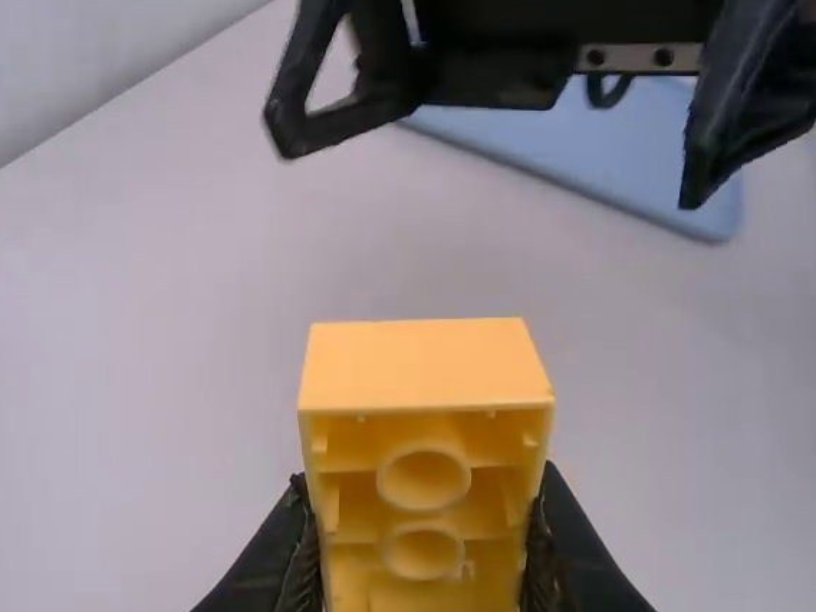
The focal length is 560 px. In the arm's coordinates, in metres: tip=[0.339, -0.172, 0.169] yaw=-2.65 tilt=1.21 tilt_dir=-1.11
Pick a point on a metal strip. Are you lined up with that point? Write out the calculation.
Metal strip: at (628, 59)
Spot straight below the gripper: (388, 503)
Error right in the image ~ 0.072 m
Error up in the image ~ 0.130 m
Image right, in the arm's axes = (cos(yaw), sin(yaw)) = (cos(-2.65), sin(-2.65)) = (-0.882, -0.472)
Image up, in the arm's axes = (-sin(yaw), cos(yaw)) = (0.472, -0.882)
Move = error right * image right + error up * image up = 0.072 * (-0.882, -0.472) + 0.130 * (0.472, -0.882) = (-0.002, -0.149) m
Goal = tip + move = (0.339, -0.172) + (-0.002, -0.149) = (0.337, -0.321) m
Length of the move = sqrt((-0.002)**2 + (-0.149)**2) = 0.149 m
Lined up (within 0.02 m)? 0.149 >= 0.02, so no
